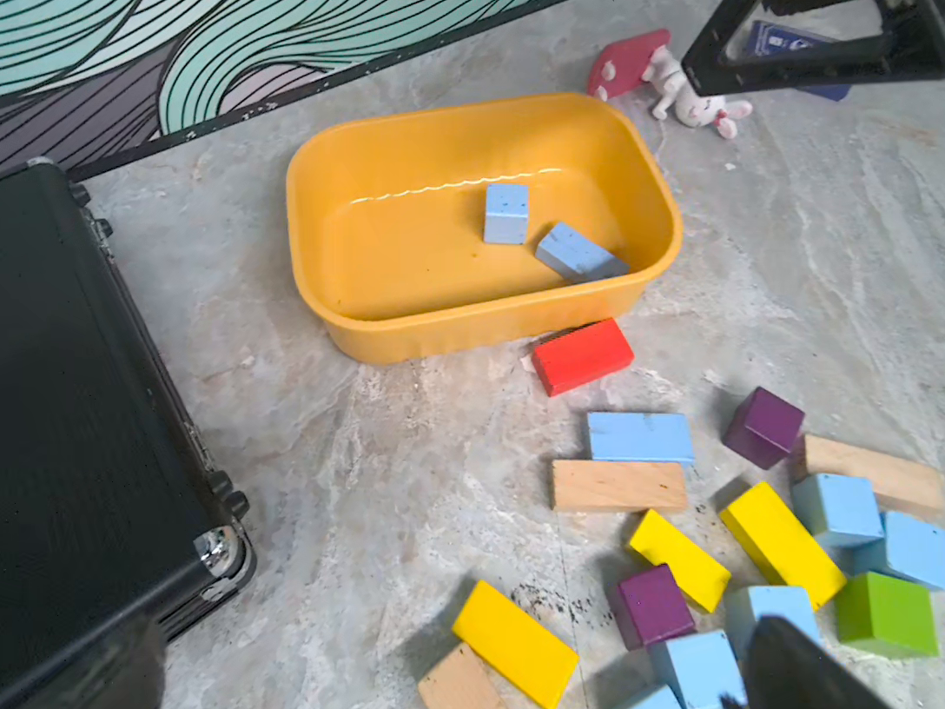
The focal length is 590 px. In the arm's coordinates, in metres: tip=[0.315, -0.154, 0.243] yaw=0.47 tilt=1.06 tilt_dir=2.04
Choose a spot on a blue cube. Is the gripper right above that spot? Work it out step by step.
Blue cube: pixel (837, 509)
Going straight down, the gripper lands at: (451, 694)
Error right in the picture ≈ 0.209 m
Error up in the picture ≈ 0.078 m
Picture right, in the arm's axes = (cos(yaw), sin(yaw)) = (cos(0.47), sin(0.47)) = (0.892, 0.453)
Picture up, in the arm's axes = (-sin(yaw), cos(yaw)) = (-0.453, 0.892)
Move = error right × picture right + error up × picture up = 0.209 × (0.892, 0.453) + 0.078 × (-0.453, 0.892) = (0.151, 0.164) m
New position = tip + move = (0.315, -0.154) + (0.151, 0.164) = (0.466, 0.010) m
Distance to move = √(0.151² + 0.164²) = 0.223 m
Lined up (within 0.02 m)? 0.223 ≥ 0.02, so no
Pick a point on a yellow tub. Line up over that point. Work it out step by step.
Yellow tub: pixel (403, 281)
Going straight down, the gripper lands at: (451, 694)
Error right in the picture ≈ -0.035 m
Error up in the picture ≈ 0.235 m
Picture right, in the arm's axes = (cos(yaw), sin(yaw)) = (cos(0.47), sin(0.47)) = (0.892, 0.453)
Picture up, in the arm's axes = (-sin(yaw), cos(yaw)) = (-0.453, 0.892)
Move = error right × picture right + error up × picture up = -0.035 × (0.892, 0.453) + 0.235 × (-0.453, 0.892) = (-0.138, 0.194) m
New position = tip + move = (0.315, -0.154) + (-0.138, 0.194) = (0.177, 0.040) m
Distance to move = √((-0.138)² + 0.194²) = 0.238 m
Lined up already (within 0.02 m)? 0.238 ≥ 0.02, so no
